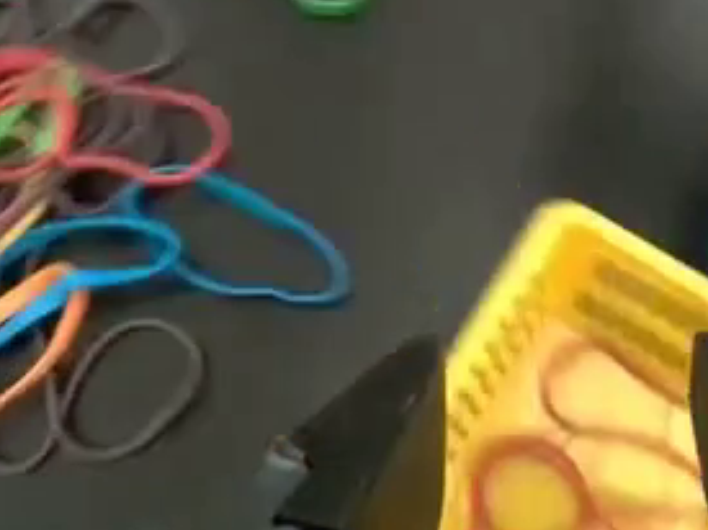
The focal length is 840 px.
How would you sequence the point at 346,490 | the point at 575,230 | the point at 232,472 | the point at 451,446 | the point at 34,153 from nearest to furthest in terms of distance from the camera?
the point at 346,490 → the point at 575,230 → the point at 451,446 → the point at 232,472 → the point at 34,153

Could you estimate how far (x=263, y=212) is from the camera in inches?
10.93

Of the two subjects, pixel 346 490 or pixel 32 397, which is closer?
pixel 346 490

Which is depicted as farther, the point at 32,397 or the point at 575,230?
the point at 32,397

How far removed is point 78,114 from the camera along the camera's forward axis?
0.287m

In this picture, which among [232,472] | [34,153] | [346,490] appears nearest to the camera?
[346,490]

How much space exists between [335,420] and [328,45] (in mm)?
229

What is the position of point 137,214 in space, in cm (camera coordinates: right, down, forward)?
(-6.8, -1.6, 28.2)

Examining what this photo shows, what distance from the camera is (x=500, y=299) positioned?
0.203 meters

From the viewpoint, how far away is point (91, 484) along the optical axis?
0.264 metres

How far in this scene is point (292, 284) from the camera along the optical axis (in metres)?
0.272

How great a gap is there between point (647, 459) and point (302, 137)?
5.93 inches

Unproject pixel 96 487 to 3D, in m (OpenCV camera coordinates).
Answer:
(-0.075, 0.066, 0.263)

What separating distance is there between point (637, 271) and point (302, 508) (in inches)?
6.39

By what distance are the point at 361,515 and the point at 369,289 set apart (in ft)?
0.662

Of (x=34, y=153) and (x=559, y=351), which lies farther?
(x=34, y=153)

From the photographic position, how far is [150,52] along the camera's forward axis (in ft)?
0.980

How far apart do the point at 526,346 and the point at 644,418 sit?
0.041 m

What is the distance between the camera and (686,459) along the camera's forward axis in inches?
9.35

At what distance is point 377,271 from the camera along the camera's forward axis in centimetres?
26.9

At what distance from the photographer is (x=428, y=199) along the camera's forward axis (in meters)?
0.273

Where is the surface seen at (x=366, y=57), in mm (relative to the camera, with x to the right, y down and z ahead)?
(5, -71, 289)

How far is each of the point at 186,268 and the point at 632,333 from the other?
0.139 metres
